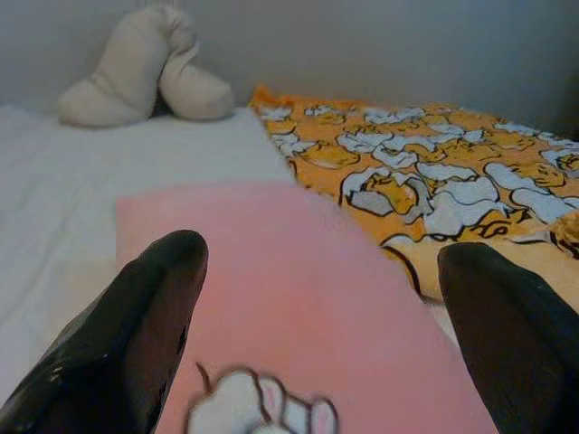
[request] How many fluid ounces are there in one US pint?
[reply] One US pint contains 16 US fluid ounces.
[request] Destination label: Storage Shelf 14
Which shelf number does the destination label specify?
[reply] Shelf 14
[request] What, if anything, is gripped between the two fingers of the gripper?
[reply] Nothing; the fingers are open
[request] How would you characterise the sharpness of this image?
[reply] Soft and somewhat blurry
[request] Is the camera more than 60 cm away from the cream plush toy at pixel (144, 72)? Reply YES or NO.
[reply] YES
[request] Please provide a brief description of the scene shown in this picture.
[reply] Two dark gripper fingers frame a pink cloth-like item with a cartoon design, lying on a white surface beside an orange patterned fabric, with a cream stuffed object in the background.
